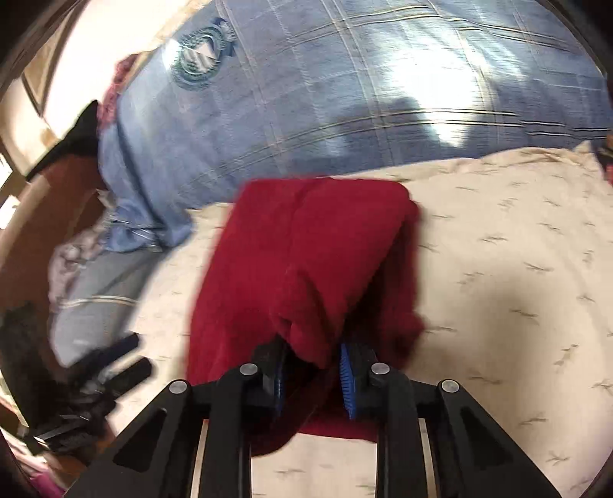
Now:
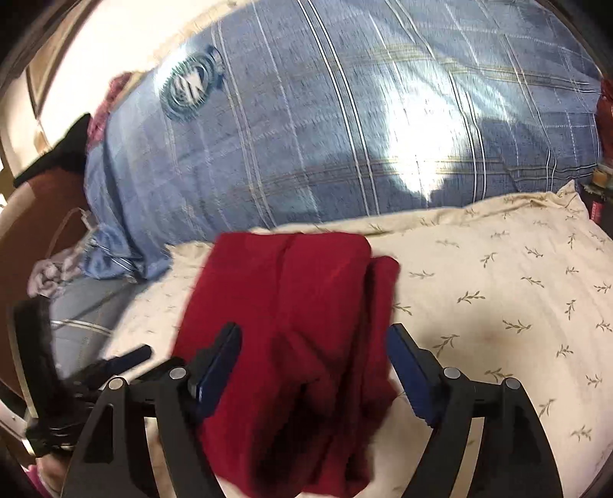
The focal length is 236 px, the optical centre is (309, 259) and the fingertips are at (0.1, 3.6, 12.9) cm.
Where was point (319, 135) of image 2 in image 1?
[334, 90]
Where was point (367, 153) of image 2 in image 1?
[382, 105]
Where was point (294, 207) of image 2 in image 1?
[315, 160]
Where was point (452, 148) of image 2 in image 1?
[465, 100]
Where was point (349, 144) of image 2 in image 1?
[363, 98]
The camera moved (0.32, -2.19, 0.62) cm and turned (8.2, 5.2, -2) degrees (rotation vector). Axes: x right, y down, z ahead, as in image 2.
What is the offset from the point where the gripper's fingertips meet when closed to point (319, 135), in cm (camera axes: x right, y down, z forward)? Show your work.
In image 1: (334, 90)
Lens distortion: too large to triangulate
Depth ≈ 28.0 cm
Right of the camera ≈ 1.3 cm
Down from the camera ≈ -16.4 cm
From the fingertips = (right, down, depth) − fingertips = (1.3, -16.4, 28.0) − (0.1, 3.6, 12.9) = (1.2, -20.0, 15.1) cm
Between the fingers? no
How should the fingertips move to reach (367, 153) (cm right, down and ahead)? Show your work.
In image 1: (382, 105)
Lens distortion: too large to triangulate
Depth ≈ 27.2 cm
Right of the camera ≈ 7.4 cm
Down from the camera ≈ -13.6 cm
From the fingertips = (right, down, depth) − fingertips = (7.4, -13.6, 27.2) − (0.1, 3.6, 12.9) = (7.3, -17.2, 14.3) cm
Between the fingers? no
